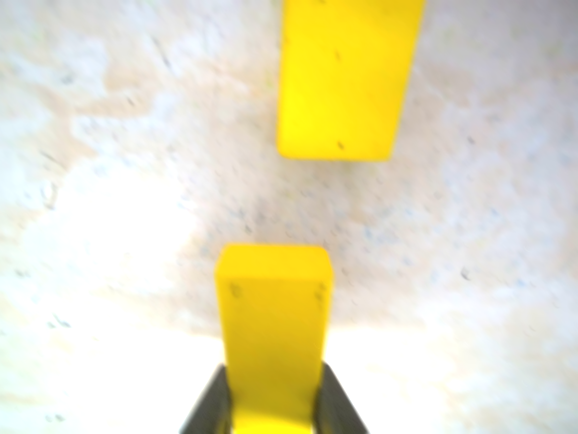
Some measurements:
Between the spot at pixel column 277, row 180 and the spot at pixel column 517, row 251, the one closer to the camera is the spot at pixel column 277, row 180.
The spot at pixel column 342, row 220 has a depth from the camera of 8.5 cm.
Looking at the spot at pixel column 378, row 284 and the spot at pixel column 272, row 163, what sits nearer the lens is the spot at pixel column 272, row 163.
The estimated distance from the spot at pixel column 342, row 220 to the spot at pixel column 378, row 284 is 3.2 cm.
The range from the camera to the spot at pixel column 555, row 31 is 7.1 cm.
